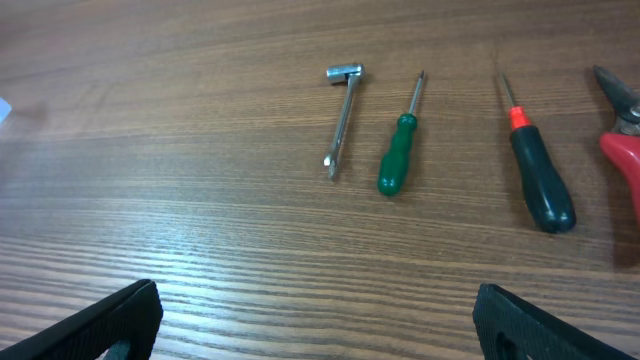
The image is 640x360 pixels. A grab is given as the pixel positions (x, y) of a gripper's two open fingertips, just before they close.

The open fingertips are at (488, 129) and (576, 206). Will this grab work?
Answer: No

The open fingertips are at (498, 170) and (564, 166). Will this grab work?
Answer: Yes

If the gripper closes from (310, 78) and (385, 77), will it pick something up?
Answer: Yes

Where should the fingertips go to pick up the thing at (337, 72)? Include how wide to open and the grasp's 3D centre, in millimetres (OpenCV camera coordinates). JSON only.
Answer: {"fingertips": [[322, 98], [379, 97]], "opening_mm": 53, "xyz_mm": [30, -74, 296]}

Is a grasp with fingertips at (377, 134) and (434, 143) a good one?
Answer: Yes

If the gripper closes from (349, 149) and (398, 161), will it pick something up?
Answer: No

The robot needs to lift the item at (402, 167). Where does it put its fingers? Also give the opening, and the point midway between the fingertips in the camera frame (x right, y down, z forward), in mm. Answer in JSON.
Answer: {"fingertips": [[373, 154], [426, 161]], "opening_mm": 39, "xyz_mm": [62, -16, 244]}

